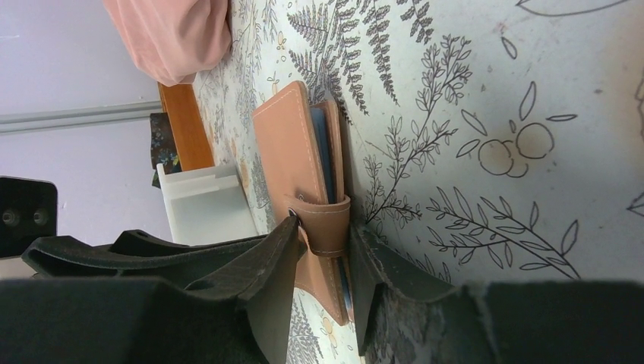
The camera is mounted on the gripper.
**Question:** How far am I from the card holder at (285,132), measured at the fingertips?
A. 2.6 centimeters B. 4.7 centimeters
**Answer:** B

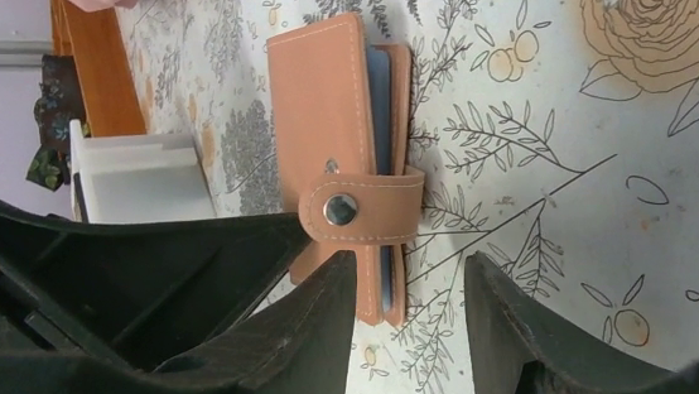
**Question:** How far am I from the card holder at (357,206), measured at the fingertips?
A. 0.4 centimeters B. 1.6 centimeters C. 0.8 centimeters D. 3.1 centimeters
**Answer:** D

